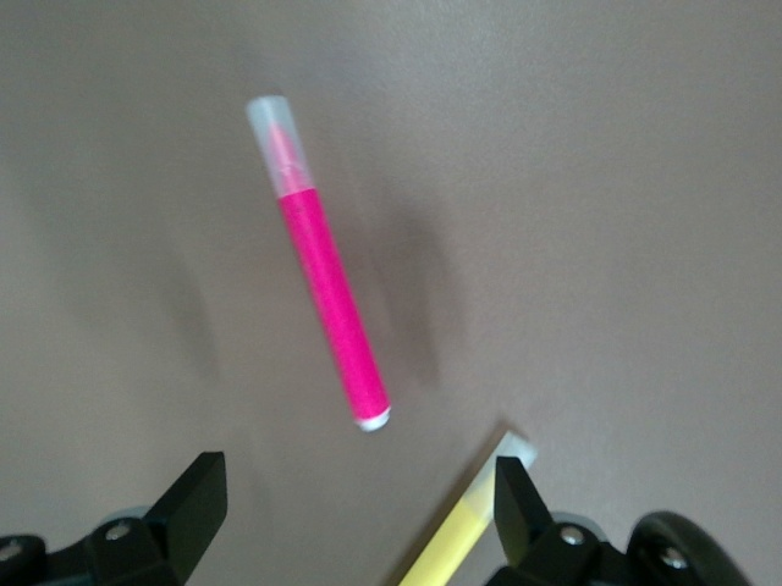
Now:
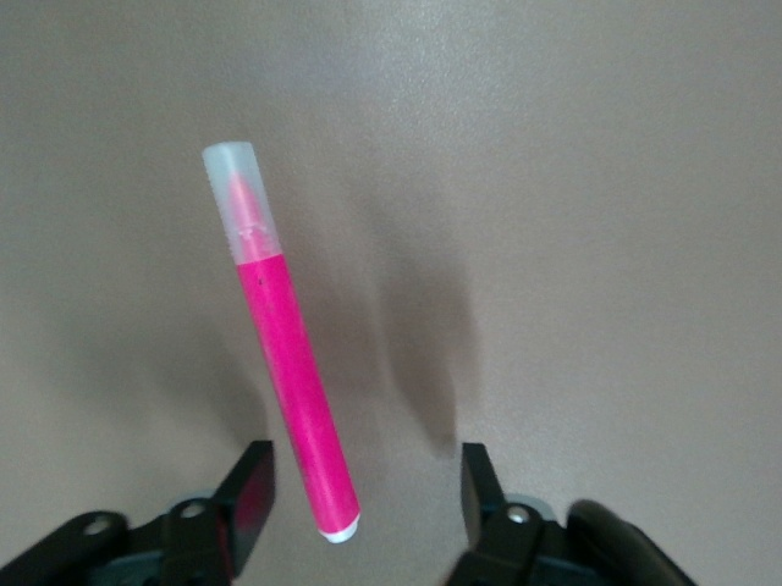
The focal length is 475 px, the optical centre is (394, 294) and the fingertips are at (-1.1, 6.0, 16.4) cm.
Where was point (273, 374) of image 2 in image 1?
[310, 285]
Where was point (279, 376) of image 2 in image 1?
[317, 288]
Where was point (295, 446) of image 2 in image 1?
[333, 347]
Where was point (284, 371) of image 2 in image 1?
[321, 283]
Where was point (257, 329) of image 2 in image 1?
[295, 246]
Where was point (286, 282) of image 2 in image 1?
[319, 212]
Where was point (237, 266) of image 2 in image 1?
[276, 200]
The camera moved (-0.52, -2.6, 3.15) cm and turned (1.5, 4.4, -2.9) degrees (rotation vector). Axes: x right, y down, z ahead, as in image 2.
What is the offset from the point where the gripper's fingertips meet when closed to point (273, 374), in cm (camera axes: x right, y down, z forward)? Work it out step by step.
Same point in image 1: (310, 285)
Lens distortion: small
With the camera's turn undone = (310, 285) rotated by (-1.5, -4.4, 2.9) degrees = (272, 292)
Parallax in y = 292 - 374 = -82 px
Pixels from centre = 292 - 294 = -2 px
Depth = (focal length × move down - pixels from centre × move ahead) / parallax = (475 × (-2.6) - (-2) × 3.15) / (-82) = (-1235 - (-6.3)) / (-82) = -1228.7 / (-82) = 15.0 cm
Right of the camera = (x - centre x) × depth / focal length = (273 - 394) × 15.0 / 475 = -3.8 cm
Down from the camera = (y - centre y) × depth / focal length = (374 - 294) × 15.0 / 475 = 2.5 cm
From the fingertips = (right, down, depth) - fingertips = (-3.8, 2.5, 15.0) - (-1.1, 6.0, 16.4) = (-2.7, -3.5, -1.4) cm
If I closed now, would that point be between the fingertips? no
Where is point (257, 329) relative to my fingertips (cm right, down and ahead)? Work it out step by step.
Same point in image 1: (295, 246)
Lens distortion: small
With the camera's turn undone = (295, 246) rotated by (-1.5, -4.4, 2.9) degrees = (259, 252)
Parallax in y = 252 - 329 = -77 px
Pixels from centre = 252 - 294 = -42 px
Depth = (focal length × move down - pixels from centre × move ahead) / parallax = (475 × (-2.6) - (-42) × 3.15) / (-77) = (-1235 - (-132.3)) / (-77) = -1102.7 / (-77) = 14.3 cm
Right of the camera = (x - centre x) × depth / focal length = (257 - 394) × 14.3 / 475 = -4.1 cm
Down from the camera = (y - centre y) × depth / focal length = (329 - 294) × 14.3 / 475 = 1.1 cm
From the fingertips = (right, down, depth) - fingertips = (-4.1, 1.1, 14.3) - (-1.1, 6.0, 16.4) = (-3.0, -4.9, -2.1) cm
If I closed now, would that point be between the fingertips? no
